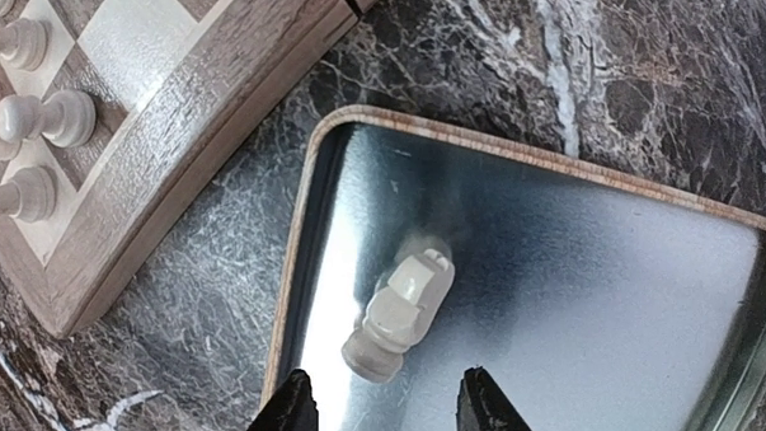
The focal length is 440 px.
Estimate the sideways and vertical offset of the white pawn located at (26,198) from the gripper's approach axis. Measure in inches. It's 4.0 in left and 1.5 in up in the gripper's frame.
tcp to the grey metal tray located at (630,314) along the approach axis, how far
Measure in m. 0.023 m along the approach axis.
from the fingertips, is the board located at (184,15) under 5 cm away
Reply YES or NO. NO
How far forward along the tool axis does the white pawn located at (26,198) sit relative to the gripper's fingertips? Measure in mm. The white pawn located at (26,198): 18 mm.
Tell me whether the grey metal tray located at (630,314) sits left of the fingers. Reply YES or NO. NO
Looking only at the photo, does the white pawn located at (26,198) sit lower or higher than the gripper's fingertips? In the photo, the white pawn located at (26,198) appears higher than the gripper's fingertips.
